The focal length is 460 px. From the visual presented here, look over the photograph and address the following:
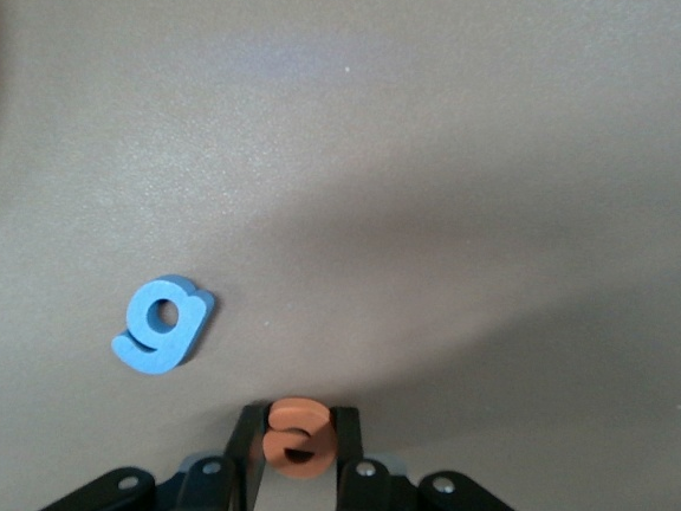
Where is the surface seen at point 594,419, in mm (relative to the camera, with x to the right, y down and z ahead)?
(87, 56, 156)

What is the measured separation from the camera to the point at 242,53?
0.476 feet

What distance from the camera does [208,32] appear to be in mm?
145

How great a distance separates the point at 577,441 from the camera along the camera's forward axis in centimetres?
15.7

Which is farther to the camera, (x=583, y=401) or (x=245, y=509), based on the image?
(x=583, y=401)

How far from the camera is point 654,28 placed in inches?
5.56

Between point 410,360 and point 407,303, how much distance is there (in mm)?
20

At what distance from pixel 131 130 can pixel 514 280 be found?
0.135m

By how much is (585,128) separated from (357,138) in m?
0.072

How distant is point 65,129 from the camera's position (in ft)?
0.489

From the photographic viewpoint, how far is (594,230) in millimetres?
149

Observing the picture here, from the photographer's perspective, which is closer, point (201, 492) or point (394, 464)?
point (201, 492)

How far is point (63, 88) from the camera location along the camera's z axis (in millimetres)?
147

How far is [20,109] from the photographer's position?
0.149 meters

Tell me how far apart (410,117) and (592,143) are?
58mm

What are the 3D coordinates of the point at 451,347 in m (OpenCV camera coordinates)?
(0.037, 0.031, 0.154)

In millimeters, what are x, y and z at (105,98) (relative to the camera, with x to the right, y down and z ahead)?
(-76, -51, 148)

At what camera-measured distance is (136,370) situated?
0.158 meters

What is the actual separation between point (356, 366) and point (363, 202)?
5.5 cm

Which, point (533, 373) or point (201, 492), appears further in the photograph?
point (533, 373)

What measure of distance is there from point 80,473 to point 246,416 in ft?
0.241
